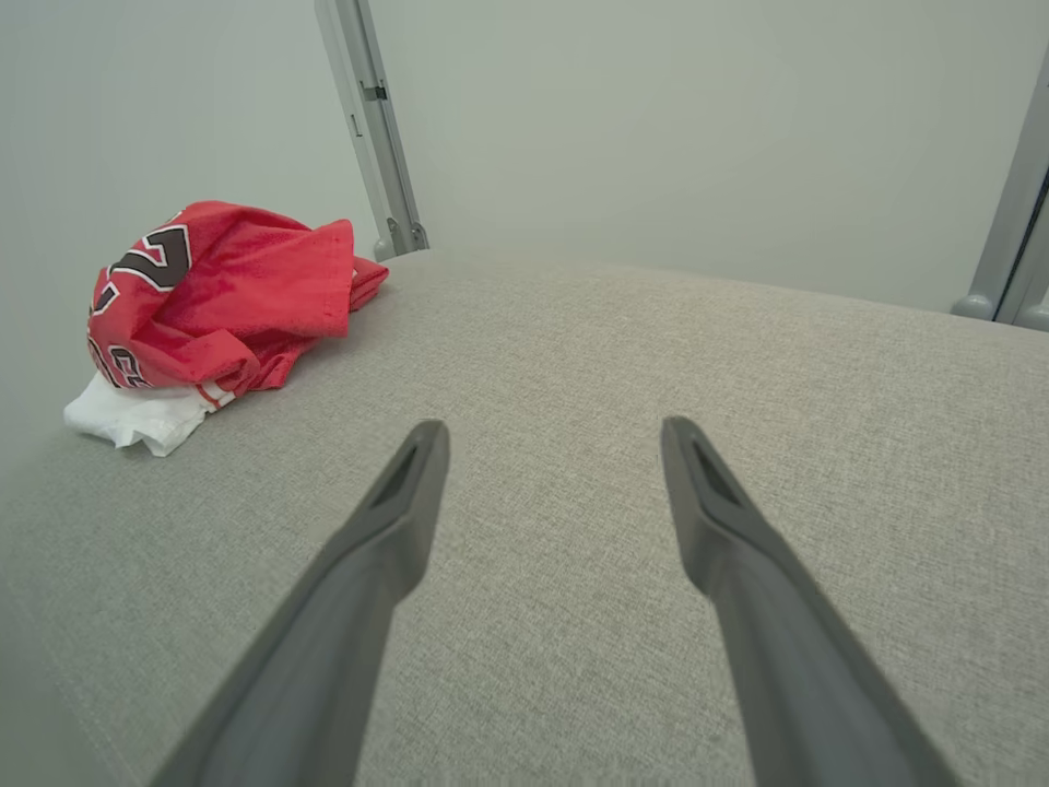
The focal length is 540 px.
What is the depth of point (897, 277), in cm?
67.8
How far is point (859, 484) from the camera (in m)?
0.241
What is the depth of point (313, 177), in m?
0.880
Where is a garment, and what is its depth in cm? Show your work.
Location: (236, 285)
Edge pixels: (69, 425), (313, 230)
Size in the image = √((313 − 69)² + (425 − 230)²) = 312 px
Physical size ≈ 22.4 cm
Distance from the camera = focal length × physical size ÷ size in the image = 540 × 22.4 ÷ 312 = 38.8 cm
